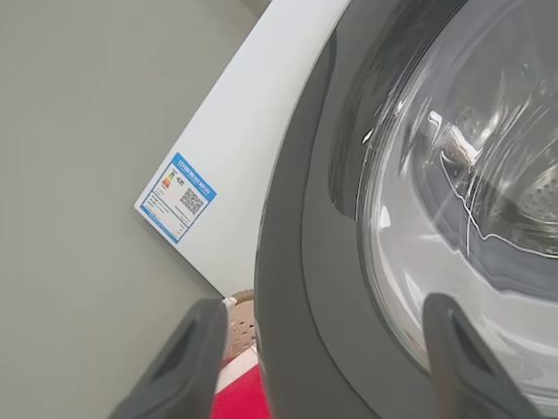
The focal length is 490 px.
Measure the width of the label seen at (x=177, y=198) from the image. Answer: 6.9 cm
